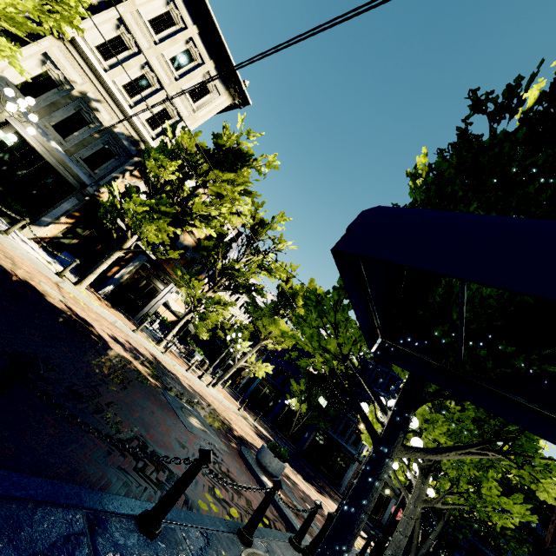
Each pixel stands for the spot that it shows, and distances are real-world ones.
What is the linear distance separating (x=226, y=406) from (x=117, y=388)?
42.0ft

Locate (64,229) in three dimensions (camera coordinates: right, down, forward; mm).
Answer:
(-10597, -2396, 13812)

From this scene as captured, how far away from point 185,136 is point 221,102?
7.73 meters

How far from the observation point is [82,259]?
74.1 ft

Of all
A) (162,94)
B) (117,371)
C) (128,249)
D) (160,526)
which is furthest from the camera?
(162,94)

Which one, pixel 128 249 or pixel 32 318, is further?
pixel 128 249

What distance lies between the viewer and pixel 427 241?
7.06ft

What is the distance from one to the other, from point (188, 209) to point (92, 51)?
844 cm

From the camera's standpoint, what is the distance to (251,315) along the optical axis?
18.8 meters

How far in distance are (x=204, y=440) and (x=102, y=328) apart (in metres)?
5.12

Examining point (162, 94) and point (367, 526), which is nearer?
point (162, 94)

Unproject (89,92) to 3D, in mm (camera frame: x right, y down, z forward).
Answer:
(-8579, -8460, 12680)

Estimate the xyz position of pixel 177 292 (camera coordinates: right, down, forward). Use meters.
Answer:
(-7.08, 1.01, 19.62)

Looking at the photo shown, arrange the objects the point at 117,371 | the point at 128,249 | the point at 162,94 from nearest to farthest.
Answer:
the point at 117,371, the point at 128,249, the point at 162,94

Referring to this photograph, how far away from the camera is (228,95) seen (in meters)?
16.9

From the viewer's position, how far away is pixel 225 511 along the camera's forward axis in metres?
4.72

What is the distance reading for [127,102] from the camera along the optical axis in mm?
13789

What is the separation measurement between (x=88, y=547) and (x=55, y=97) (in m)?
16.3

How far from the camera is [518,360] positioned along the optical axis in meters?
2.58

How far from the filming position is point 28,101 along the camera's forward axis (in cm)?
882

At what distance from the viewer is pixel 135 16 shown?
42.7 ft

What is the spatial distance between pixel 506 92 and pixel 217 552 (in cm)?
774

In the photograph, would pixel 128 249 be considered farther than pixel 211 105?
No
